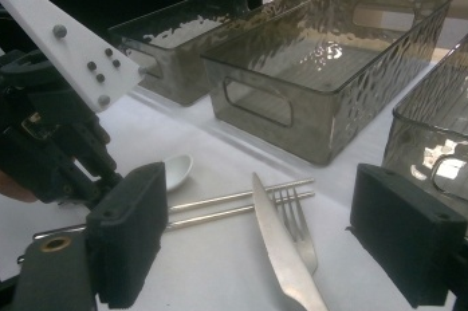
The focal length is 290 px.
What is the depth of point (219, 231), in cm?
22.9
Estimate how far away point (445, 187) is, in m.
0.23
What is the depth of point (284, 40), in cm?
38.6
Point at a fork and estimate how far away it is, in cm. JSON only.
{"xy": [293, 215], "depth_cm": 22.7}
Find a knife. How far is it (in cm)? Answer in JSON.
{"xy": [295, 279], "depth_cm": 17.5}
